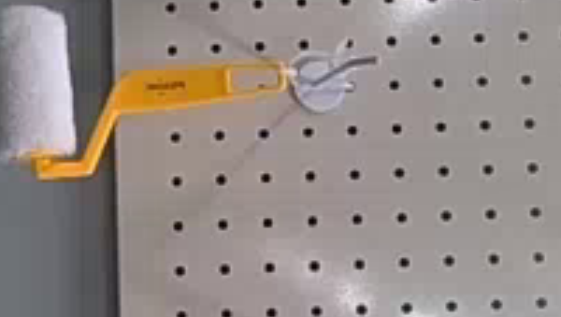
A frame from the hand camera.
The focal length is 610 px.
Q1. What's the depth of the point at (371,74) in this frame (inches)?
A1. It's roughly 16.3 inches from the lens.

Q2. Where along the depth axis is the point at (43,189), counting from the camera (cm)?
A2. 40.8 centimetres or so.

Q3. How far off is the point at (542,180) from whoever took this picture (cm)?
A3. About 42.5 centimetres.

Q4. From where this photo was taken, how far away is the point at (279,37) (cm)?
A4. About 40.8 centimetres from the camera.

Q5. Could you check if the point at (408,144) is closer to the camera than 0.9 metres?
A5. yes

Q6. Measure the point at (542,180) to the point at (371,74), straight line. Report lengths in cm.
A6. It's about 13.0 centimetres.

